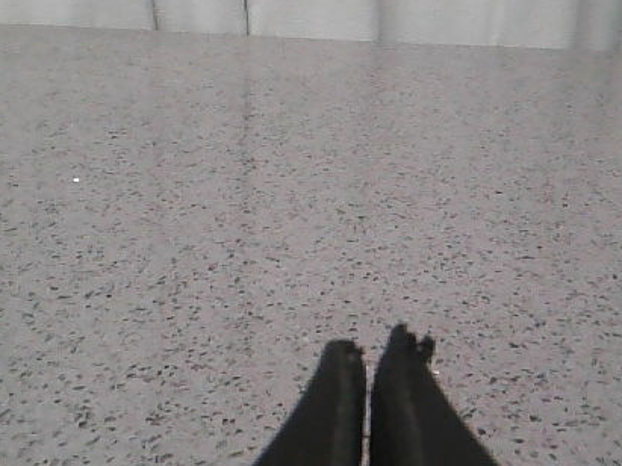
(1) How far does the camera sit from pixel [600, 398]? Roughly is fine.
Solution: 23 cm
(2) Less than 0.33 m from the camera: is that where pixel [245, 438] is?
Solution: Yes
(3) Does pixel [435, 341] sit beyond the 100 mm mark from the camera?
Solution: Yes
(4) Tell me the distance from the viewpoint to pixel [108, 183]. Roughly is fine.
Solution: 36 cm
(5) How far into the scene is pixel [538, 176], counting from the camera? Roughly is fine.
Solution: 37 cm
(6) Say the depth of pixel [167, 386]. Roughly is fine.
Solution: 24 cm
